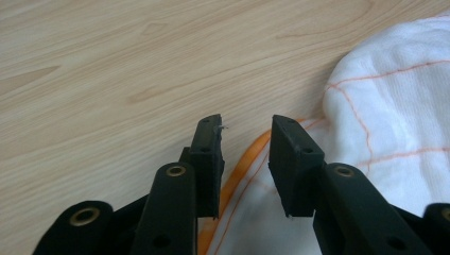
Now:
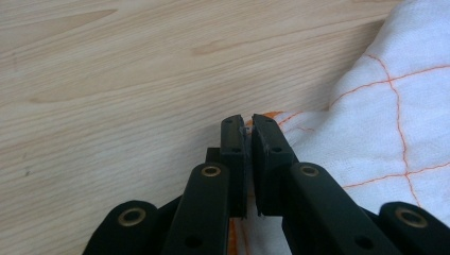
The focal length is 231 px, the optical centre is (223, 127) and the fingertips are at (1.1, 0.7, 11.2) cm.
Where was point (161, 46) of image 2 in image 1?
[99, 97]
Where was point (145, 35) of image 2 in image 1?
[85, 88]
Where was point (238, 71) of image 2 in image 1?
[170, 115]
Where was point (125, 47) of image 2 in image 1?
[66, 101]
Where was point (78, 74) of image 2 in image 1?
[19, 133]
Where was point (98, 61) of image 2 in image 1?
[39, 117]
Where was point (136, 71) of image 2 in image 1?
[74, 124]
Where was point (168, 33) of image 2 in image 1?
[106, 84]
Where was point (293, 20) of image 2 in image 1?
[221, 61]
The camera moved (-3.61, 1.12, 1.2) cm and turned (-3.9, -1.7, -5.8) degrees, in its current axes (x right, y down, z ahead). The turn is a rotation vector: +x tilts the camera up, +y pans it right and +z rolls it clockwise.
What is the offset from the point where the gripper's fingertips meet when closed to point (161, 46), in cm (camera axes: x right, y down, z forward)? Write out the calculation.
Match in image 1: (99, 97)
Lens distortion: small
Corrected for the turn = (99, 97) rotated by (3.9, 1.7, 5.8) degrees = (111, 69)
Disparity in x = 111 - 161 = -50 px
Pixels from centre = 111 - 223 = -112 px
Depth = (focal length · move right - pixels from centre · move ahead) / disparity = (231 · (-3.61) - (-112) · 1.2) / (-50) = (-833.91 - (-134.4)) / (-50) = -699.51 / (-50) = 14.0 cm
Right of the camera = (x - centre x) · depth / focal length = (161 - 223) · 14.0 / 231 = -3.8 cm
Down from the camera = (y - centre y) · depth / focal length = (46 - 127) · 14.0 / 231 = -4.9 cm
From the fingertips = (right, down, depth) - fingertips = (-3.8, -4.9, 14.0) - (1.1, 0.7, 11.2) = (-4.9, -5.6, 2.8) cm
Between the fingers? no
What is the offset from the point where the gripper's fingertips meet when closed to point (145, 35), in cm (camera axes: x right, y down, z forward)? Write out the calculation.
Match in image 1: (85, 88)
Lens distortion: small
Corrected for the turn = (85, 88) rotated by (3.9, 1.7, 5.8) degrees = (97, 59)
Disparity in x = 97 - 145 = -48 px
Pixels from centre = 97 - 223 = -126 px
Depth = (focal length · move right - pixels from centre · move ahead) / disparity = (231 · (-3.61) - (-126) · 1.2) / (-48) = (-833.91 - (-151.2)) / (-48) = -682.71 / (-48) = 14.2 cm
Right of the camera = (x - centre x) · depth / focal length = (145 - 223) · 14.2 / 231 = -4.8 cm
Down from the camera = (y - centre y) · depth / focal length = (35 - 127) · 14.2 / 231 = -5.7 cm
From the fingertips = (right, down, depth) - fingertips = (-4.8, -5.7, 14.2) - (1.1, 0.7, 11.2) = (-5.9, -6.4, 3.0) cm
Between the fingers? no
